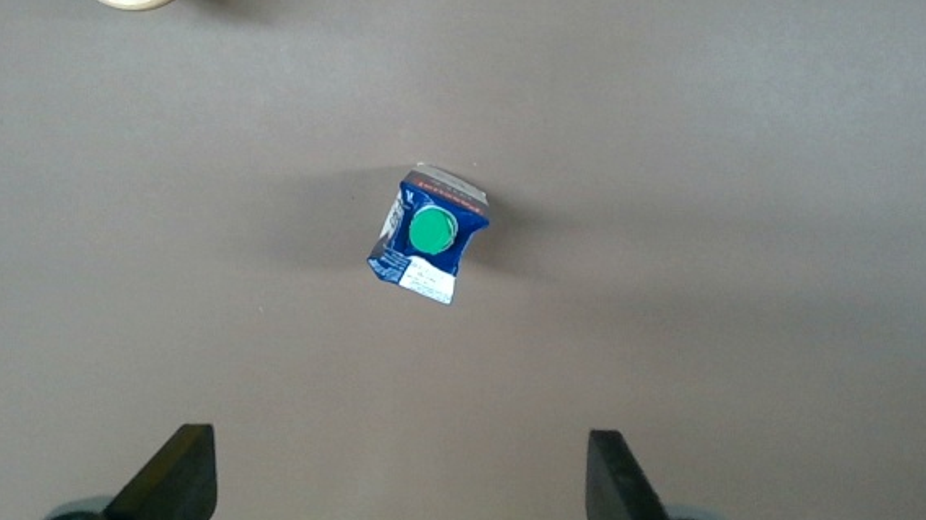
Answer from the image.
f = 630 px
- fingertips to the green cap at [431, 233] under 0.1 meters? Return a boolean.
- False
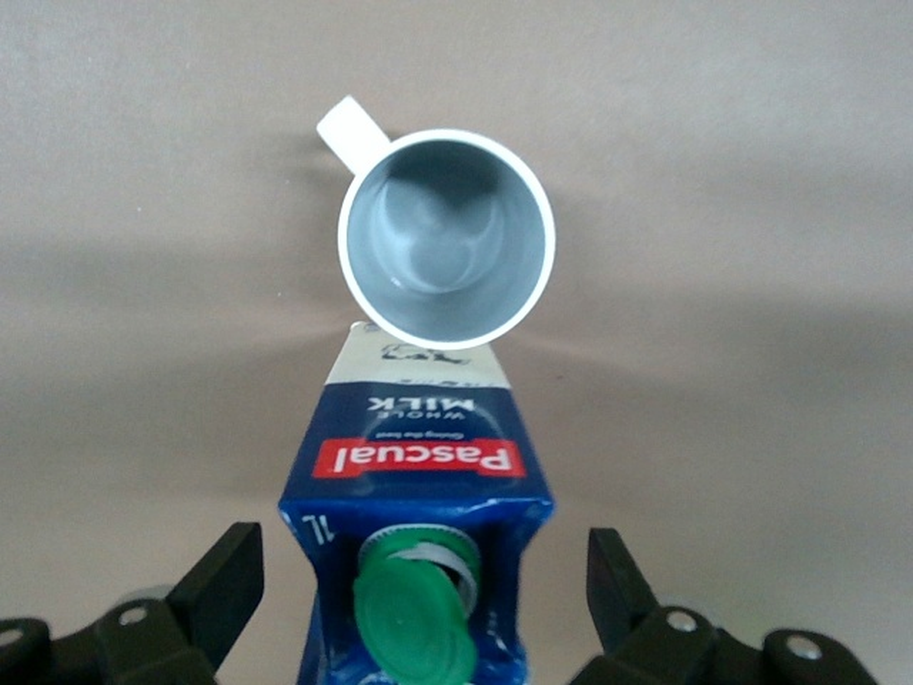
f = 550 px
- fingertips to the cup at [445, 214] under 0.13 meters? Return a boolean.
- False
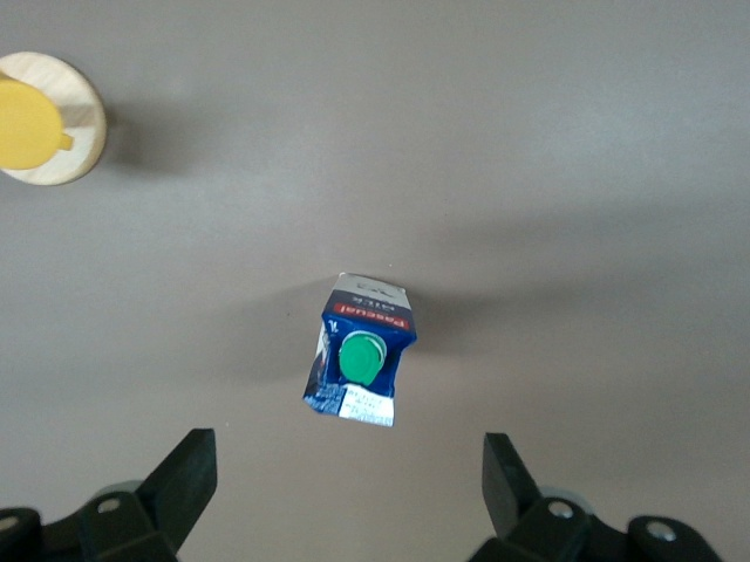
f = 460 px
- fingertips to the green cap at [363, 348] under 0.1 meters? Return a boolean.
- False
